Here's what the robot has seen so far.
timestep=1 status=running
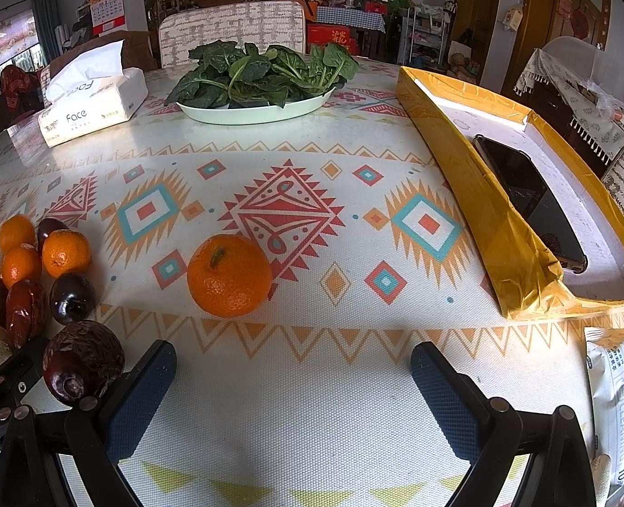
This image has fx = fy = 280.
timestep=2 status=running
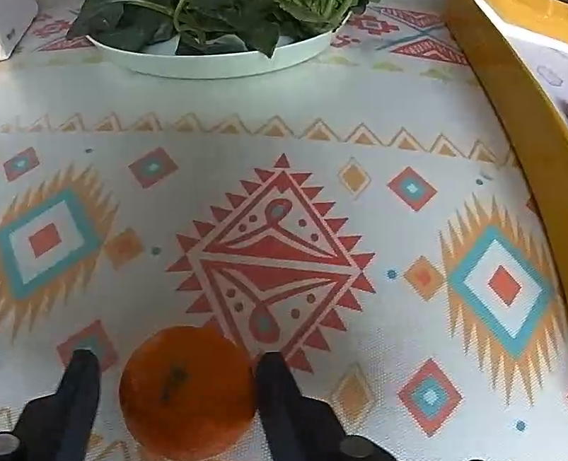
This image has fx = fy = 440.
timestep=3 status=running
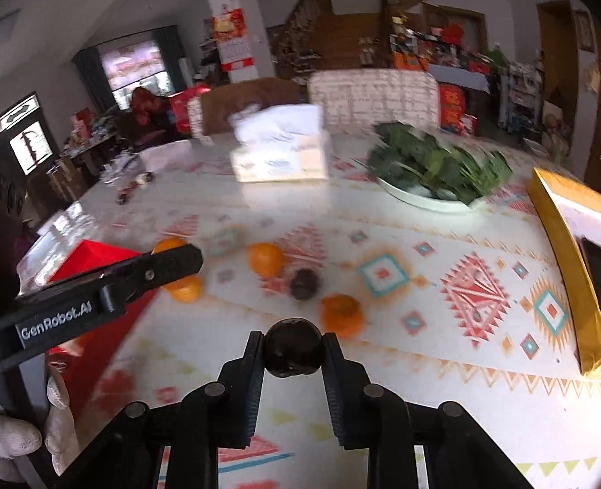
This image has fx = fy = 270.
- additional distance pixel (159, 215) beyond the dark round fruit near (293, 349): 29.5 cm
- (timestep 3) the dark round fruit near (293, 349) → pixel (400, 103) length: 81.9 cm
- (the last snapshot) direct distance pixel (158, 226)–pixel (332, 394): 37.9 cm
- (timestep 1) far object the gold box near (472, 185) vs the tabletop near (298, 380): The gold box
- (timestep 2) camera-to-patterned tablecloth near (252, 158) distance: 18.8 cm
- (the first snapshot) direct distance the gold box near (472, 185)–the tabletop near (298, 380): 15.2 cm
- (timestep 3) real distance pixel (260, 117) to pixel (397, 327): 34.2 cm
